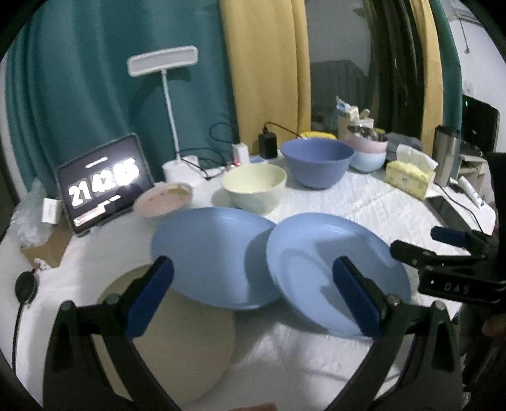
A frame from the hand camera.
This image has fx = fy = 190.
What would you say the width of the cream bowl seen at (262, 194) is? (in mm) 116 millimeters
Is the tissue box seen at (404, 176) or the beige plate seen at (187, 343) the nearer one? the beige plate
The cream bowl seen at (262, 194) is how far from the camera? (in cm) 30.1 centimeters
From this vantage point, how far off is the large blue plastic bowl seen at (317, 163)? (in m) 0.332 meters
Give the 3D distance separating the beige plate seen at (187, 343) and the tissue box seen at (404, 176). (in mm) 496 millimeters
